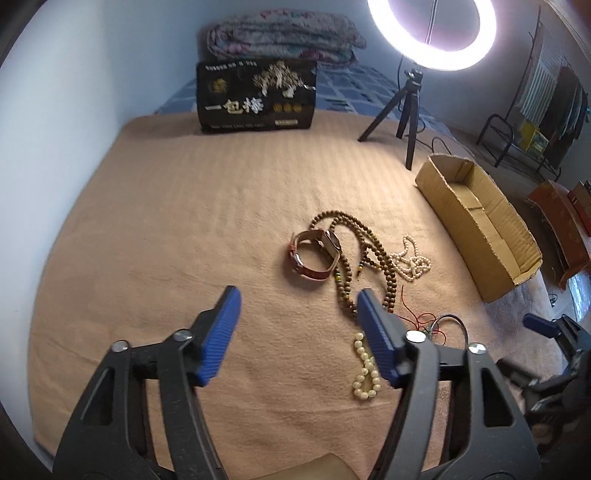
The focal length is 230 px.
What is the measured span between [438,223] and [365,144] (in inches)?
8.91

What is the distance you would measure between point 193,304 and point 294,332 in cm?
10.9

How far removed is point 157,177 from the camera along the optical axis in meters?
0.32

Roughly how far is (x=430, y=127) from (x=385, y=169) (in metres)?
0.43

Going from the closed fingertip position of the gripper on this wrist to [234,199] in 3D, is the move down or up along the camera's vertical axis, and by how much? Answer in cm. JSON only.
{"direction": "up", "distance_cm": 8.2}

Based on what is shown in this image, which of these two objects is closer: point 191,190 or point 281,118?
point 191,190

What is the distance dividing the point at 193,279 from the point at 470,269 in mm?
374

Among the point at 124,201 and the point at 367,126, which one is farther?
the point at 367,126

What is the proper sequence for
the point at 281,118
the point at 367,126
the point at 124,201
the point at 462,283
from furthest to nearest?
the point at 367,126, the point at 281,118, the point at 124,201, the point at 462,283

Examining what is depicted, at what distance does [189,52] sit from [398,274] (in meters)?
1.08

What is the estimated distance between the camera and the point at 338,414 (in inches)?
6.32

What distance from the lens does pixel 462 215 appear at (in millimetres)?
262

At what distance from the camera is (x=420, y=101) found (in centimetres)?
144.5

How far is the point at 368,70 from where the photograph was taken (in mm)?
1090

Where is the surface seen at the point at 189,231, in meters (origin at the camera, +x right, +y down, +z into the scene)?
(-0.137, -0.002, 0.268)

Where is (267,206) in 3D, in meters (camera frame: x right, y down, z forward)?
(-0.038, -0.036, 0.305)

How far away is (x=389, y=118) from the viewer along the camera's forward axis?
0.58m

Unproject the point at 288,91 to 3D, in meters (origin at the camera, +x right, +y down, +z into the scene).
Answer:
(-0.016, -0.279, 0.384)

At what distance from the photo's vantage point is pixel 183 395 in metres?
0.04

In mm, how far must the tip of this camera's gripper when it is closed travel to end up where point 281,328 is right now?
101

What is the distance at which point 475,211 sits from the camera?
34.5 cm

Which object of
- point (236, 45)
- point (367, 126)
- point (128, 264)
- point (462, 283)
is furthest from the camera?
point (236, 45)

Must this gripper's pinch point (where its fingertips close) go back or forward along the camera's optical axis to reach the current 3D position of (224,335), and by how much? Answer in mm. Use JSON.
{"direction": "back", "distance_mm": 45}

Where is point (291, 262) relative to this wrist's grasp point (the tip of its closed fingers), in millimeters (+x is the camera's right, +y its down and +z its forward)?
(-5, -2, 120)

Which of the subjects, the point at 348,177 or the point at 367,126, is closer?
the point at 348,177

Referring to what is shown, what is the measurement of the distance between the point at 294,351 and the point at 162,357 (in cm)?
16.3

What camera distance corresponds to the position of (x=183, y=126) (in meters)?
0.43
